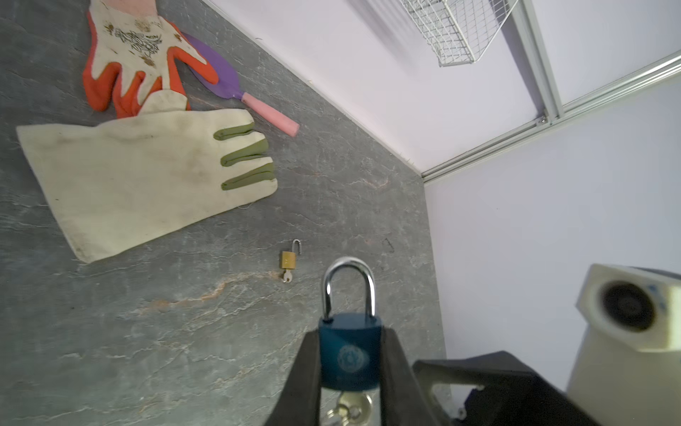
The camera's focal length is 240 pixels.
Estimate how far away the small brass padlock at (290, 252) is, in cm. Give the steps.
Real size ≈ 6.4 cm
Endpoints: (282, 277), (296, 239)
Size in the image = √((296 - 282)² + (277 - 239)²) = 40 px
Distance from the camera = focal length · real size / size in the image = 240 · 6.4 / 40 = 38.4 cm
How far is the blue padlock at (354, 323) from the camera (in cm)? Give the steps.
Real size ≈ 2.4 cm
Endpoints: (319, 322), (381, 325)
Size in the image = √((381 - 319)² + (325 - 322)²) = 62 px
Distance from the camera = focal length · real size / size in the image = 240 · 2.4 / 62 = 9.3 cm
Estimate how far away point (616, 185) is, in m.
0.55
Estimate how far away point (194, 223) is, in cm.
30.7
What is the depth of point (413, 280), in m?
0.62
